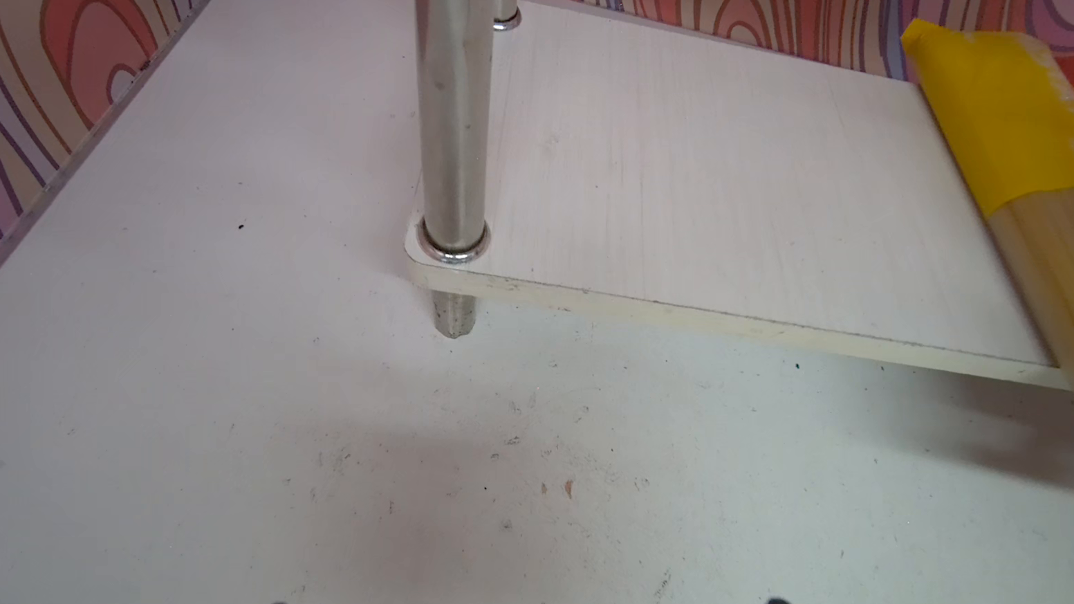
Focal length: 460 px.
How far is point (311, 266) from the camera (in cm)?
26.3
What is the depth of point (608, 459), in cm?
23.7
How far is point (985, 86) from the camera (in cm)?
27.4
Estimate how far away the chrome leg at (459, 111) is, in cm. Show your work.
Actual size: about 2.2 cm
Edge pixels: (419, 112), (488, 111)
Apparent size = sqrt((488 - 419)^2 + (112 - 111)^2) = 69 px
Depth = focal length * actual size / apparent size = 460 * 2.2 / 69 = 14.7 cm
